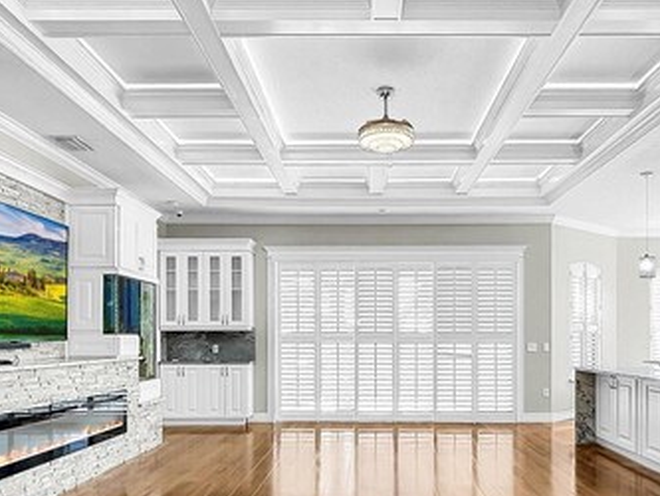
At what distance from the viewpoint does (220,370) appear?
825 centimetres

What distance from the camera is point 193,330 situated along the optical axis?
856 cm

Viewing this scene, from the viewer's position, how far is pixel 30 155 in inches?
214

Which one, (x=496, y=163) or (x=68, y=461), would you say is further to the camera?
(x=496, y=163)

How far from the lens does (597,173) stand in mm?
6335

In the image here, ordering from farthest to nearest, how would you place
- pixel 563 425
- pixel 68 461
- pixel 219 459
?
1. pixel 563 425
2. pixel 219 459
3. pixel 68 461

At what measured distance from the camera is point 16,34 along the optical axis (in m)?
3.76

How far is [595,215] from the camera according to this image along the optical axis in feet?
27.9

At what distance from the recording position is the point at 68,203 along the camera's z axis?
20.8 feet

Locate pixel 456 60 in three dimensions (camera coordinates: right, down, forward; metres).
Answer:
(0.87, -1.25, 4.47)

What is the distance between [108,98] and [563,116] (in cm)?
341

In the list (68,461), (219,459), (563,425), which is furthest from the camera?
(563,425)

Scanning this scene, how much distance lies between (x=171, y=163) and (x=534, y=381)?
17.8 ft

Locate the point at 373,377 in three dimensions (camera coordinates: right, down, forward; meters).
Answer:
(0.61, 1.79, 8.59)

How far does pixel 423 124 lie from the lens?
19.0ft

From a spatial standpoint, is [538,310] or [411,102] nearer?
[411,102]

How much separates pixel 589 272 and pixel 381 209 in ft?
11.4

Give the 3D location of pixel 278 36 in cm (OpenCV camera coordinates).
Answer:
(-29, -121, 397)

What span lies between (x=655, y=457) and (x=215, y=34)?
4.61 m

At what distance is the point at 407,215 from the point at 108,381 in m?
4.31

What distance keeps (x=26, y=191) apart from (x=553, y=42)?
4365 mm

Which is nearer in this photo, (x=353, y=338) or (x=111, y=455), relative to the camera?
(x=111, y=455)

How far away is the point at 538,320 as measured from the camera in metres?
8.56
